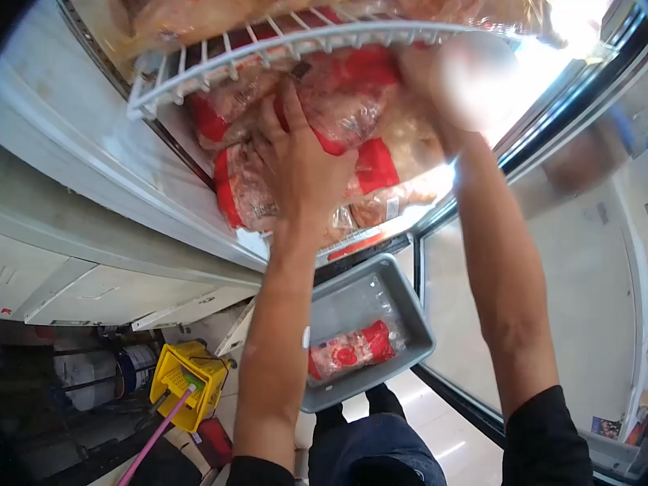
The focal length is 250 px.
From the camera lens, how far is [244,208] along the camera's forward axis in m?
0.29

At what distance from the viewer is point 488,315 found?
0.20 meters

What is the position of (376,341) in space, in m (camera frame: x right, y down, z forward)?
(0.156, 0.300, 0.707)

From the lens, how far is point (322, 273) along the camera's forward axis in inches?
36.11

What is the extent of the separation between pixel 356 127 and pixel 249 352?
0.841ft

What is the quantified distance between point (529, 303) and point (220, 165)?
38.1 centimetres

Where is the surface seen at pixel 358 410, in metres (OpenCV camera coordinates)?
(0.133, 0.687, 0.855)

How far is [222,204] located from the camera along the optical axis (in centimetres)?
29.8

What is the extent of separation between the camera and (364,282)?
816 mm

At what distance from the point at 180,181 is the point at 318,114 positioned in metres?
0.16

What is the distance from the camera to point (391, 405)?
795 millimetres

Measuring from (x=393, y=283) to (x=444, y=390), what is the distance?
0.40 metres

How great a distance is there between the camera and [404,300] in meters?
0.79

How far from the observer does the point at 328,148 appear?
0.25 metres

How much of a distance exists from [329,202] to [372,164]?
11.6cm

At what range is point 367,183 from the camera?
0.32 m

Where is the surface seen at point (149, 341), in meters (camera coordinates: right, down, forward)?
(-0.994, 0.556, 1.081)
